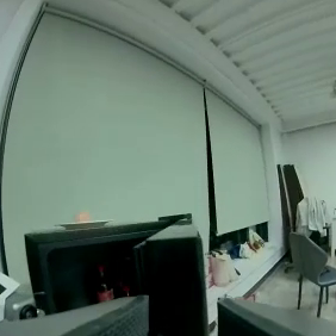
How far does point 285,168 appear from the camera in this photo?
294.2 centimetres

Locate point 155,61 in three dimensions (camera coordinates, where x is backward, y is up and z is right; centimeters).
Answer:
(-167.9, 102.5, -12.5)

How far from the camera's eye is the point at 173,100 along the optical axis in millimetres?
1725

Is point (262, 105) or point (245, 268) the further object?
point (262, 105)

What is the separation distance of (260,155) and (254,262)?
1.909m

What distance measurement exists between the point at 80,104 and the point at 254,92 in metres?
2.577

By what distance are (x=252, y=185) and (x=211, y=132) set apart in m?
1.109

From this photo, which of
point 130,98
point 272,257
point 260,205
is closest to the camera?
point 130,98

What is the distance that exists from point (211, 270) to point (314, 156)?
3.362m

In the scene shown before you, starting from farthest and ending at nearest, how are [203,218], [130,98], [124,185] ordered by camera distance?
[203,218] → [130,98] → [124,185]

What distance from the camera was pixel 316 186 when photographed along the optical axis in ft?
9.751

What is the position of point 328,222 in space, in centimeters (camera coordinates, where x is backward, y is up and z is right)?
(-206.3, -69.9, 243.5)

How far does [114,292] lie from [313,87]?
143.28 inches

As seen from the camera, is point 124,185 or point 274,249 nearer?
point 124,185

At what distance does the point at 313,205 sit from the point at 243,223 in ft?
4.203

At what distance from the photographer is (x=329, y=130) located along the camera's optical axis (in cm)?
296.2

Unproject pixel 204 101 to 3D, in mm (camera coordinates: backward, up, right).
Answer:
(-2098, 783, 413)

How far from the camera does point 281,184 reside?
2.923m

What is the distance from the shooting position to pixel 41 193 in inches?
32.22

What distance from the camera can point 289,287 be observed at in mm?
1658

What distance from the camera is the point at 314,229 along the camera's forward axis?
2101 mm

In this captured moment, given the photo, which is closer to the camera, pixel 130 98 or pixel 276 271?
pixel 130 98

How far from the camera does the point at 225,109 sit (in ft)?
7.975
